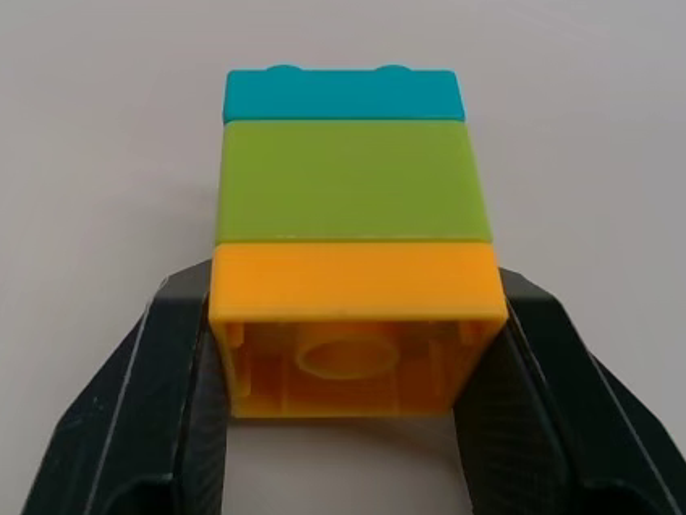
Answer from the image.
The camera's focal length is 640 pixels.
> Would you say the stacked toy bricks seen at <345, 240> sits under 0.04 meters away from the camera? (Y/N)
N.
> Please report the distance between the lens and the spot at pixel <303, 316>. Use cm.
Around 7 centimeters.
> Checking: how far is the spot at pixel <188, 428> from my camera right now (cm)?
Around 6 centimeters.
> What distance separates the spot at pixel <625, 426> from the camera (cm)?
Around 6 centimeters.
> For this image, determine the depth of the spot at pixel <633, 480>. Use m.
Around 0.06 meters.
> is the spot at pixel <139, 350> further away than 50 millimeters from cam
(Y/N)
Y.
